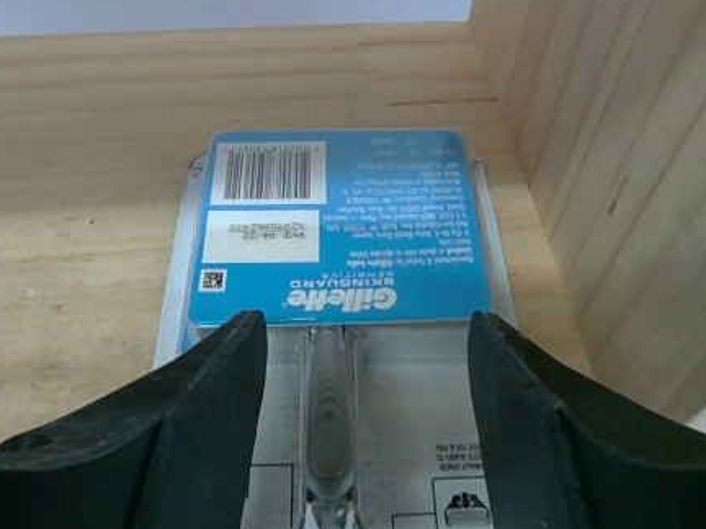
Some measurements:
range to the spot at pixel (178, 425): 8.7 cm
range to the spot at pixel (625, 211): 15.8 cm
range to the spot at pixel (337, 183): 19.3 cm
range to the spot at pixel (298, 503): 16.0 cm
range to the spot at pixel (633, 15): 14.6 cm
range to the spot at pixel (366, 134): 20.5 cm
